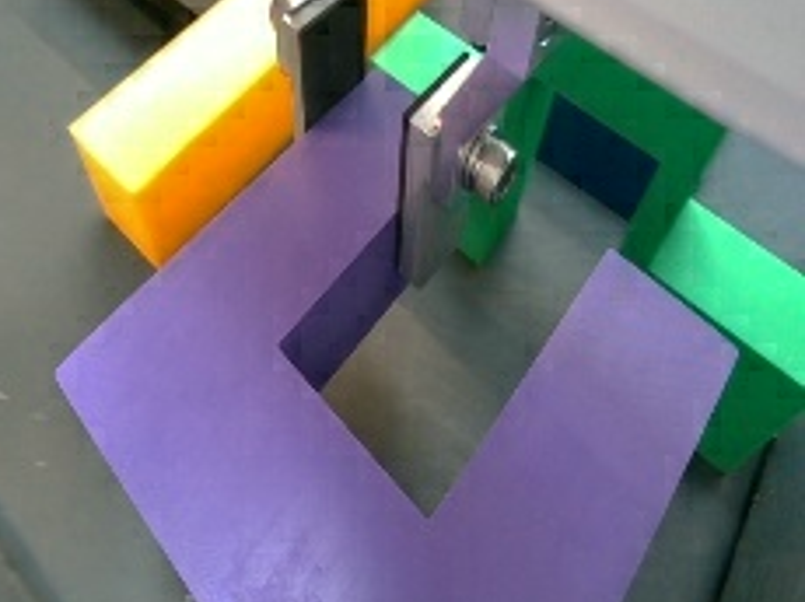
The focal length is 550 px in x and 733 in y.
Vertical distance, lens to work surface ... 17.7 centimeters.
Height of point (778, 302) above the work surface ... 4.6 centimeters.
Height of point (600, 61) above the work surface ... 8.5 centimeters.
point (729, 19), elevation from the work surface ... 14.3 centimeters.
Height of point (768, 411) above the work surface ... 3.2 centimeters.
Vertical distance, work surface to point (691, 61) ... 13.8 centimeters.
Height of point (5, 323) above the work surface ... 0.0 centimeters.
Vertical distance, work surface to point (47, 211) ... 0.0 centimeters.
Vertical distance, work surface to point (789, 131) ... 13.7 centimeters.
